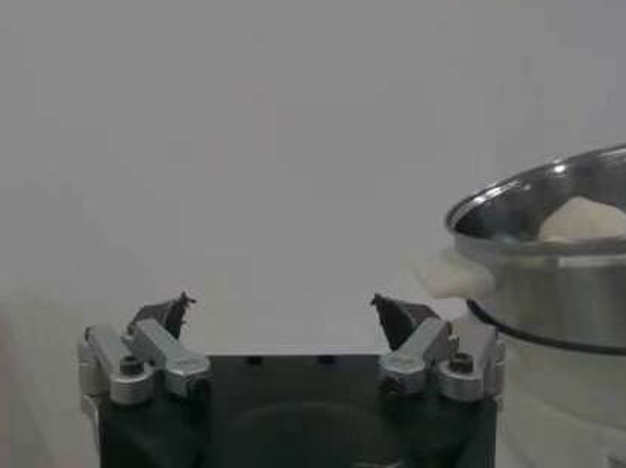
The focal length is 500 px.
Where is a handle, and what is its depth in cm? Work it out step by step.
Position in the image: (453, 277)
Edge pixels: (412, 272), (491, 275)
Size in the image = √((491 − 412)² + (275 − 272)²) = 79 px
True size ≈ 6.3 cm
Distance = focal length × true size / size in the image = 500 × 6.3 / 79 = 39.9 cm
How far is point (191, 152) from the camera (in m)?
0.670
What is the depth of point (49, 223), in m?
0.693
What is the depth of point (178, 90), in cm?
66.1
